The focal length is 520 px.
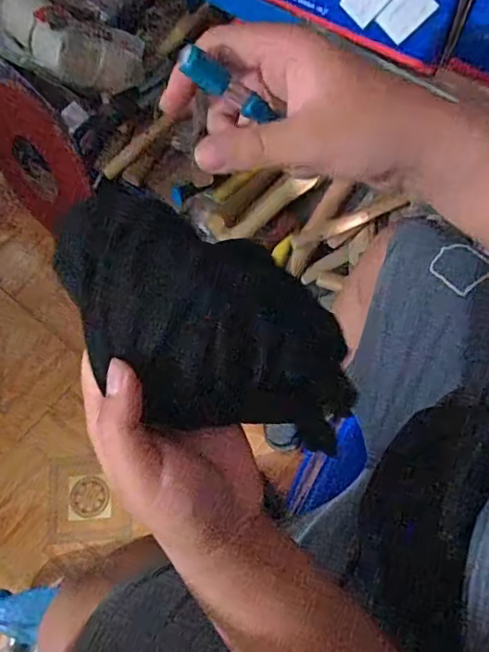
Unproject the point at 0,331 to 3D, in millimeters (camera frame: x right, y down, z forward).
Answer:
(-583, 14, 1233)

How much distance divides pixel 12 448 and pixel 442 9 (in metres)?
1.069

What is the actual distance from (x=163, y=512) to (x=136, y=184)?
0.955m

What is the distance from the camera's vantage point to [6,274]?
1292 millimetres

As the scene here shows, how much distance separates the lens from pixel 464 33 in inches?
16.81

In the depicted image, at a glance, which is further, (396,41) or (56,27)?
(56,27)

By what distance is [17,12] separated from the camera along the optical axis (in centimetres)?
96.8

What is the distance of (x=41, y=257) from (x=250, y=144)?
1164 millimetres

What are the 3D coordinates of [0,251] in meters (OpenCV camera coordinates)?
(-0.614, -0.185, 1.311)

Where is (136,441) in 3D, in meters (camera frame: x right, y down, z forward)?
(-0.052, 0.056, 0.245)

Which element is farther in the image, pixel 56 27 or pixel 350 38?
pixel 56 27

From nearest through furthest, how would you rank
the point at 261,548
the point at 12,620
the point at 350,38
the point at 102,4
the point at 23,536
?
the point at 261,548 → the point at 350,38 → the point at 12,620 → the point at 23,536 → the point at 102,4

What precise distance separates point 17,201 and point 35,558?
0.862m

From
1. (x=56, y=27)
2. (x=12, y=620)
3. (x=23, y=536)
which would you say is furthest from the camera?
(x=23, y=536)

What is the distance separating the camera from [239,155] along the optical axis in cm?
28.3

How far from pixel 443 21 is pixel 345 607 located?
1.422 feet

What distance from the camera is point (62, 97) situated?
105.5 cm

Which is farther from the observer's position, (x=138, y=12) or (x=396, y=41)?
(x=138, y=12)

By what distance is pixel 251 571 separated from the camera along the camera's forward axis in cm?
27.7

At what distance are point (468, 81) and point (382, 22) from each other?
8.8cm

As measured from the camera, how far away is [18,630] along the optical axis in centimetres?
84.7

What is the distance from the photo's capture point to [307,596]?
0.291m

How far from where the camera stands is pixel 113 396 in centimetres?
24.4
